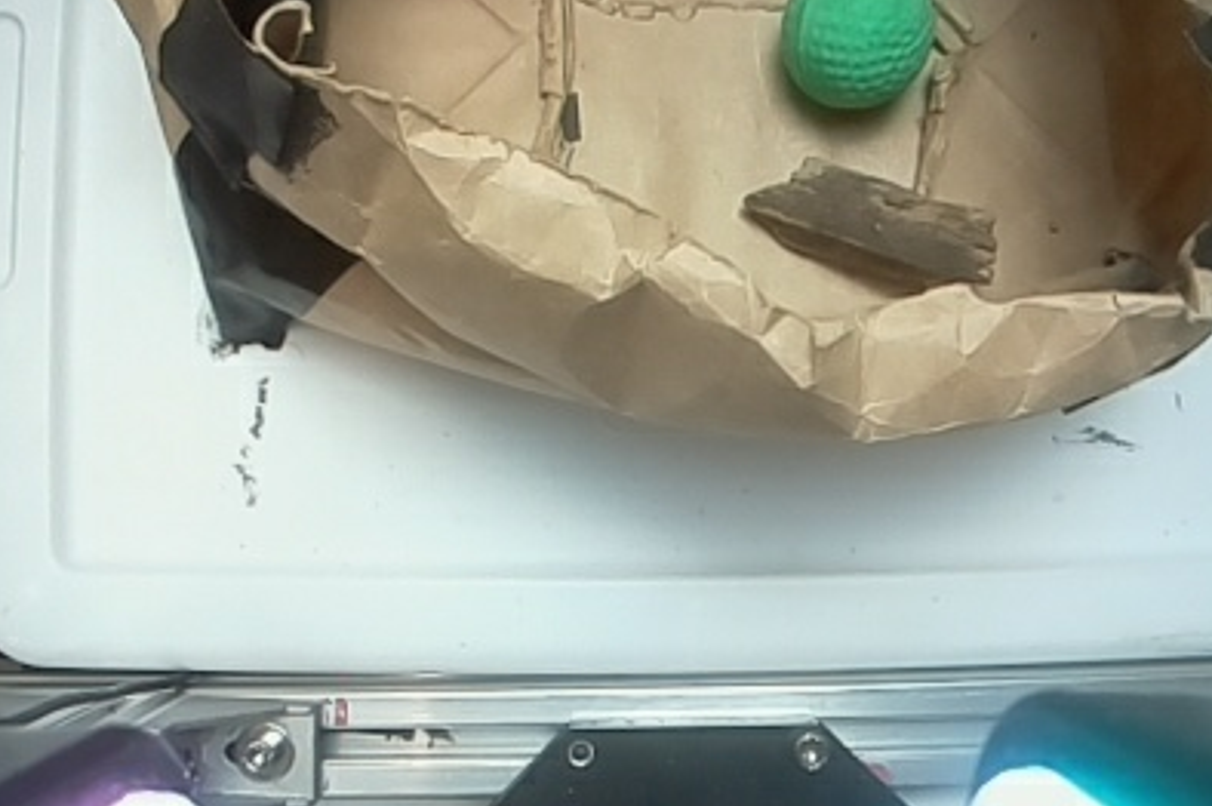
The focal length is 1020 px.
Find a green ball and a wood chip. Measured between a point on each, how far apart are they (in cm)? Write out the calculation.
Green ball: at (859, 29), depth: about 25.9 cm
Wood chip: at (872, 226), depth: about 27.2 cm
Difference across the image: about 4.9 cm
Depth difference = 27.2 - 25.9 = 1.3 cm
Distance = sqrt(difference across the image^2 + depth difference^2) = sqrt(4.9^2 + 1.3^2) = 5.1 cm
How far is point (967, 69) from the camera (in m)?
0.285
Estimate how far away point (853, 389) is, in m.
0.188
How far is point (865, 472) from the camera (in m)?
0.282
